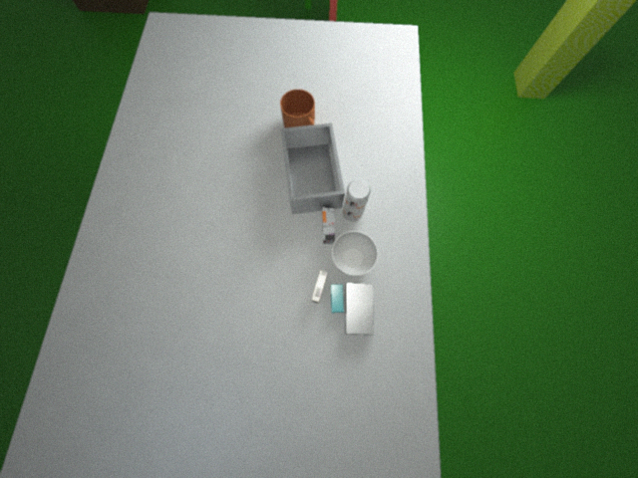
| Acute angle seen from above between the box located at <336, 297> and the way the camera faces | 2 deg |
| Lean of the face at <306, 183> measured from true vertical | 90 deg |
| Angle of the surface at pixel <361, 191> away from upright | 89 deg |
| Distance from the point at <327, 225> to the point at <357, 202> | 4 inches |
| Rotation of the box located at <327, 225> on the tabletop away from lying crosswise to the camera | 89 deg |
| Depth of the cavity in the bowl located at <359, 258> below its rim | 2 inches |
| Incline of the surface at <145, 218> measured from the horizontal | 0 deg |
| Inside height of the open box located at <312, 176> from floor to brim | 3 inches |
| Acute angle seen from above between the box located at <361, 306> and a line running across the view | 88 deg |
